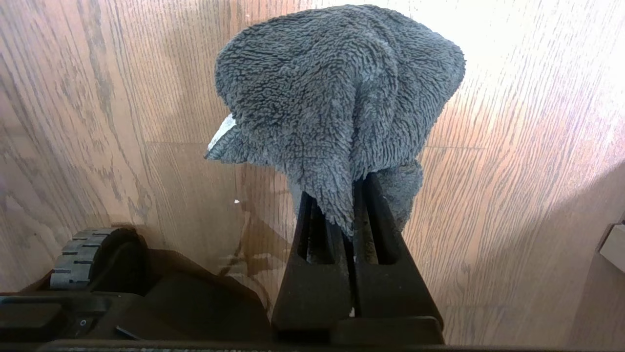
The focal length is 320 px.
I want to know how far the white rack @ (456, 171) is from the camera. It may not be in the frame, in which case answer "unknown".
unknown

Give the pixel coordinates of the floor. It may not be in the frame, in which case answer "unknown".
(512, 147)

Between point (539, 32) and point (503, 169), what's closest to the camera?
Point (539, 32).

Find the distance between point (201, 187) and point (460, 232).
About 46.4 centimetres.

